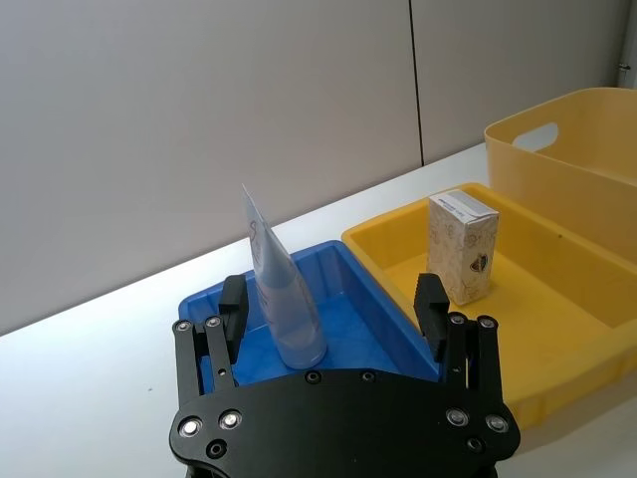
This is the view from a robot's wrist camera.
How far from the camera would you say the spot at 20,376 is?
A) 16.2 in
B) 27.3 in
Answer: A) 16.2 in
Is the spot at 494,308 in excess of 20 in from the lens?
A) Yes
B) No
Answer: B) No
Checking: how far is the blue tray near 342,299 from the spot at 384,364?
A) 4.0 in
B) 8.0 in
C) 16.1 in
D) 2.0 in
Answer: A) 4.0 in
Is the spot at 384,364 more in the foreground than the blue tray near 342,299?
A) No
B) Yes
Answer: B) Yes
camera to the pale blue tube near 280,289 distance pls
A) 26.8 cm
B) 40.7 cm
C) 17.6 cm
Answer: A) 26.8 cm
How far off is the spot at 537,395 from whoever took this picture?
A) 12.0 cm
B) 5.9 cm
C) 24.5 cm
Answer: C) 24.5 cm
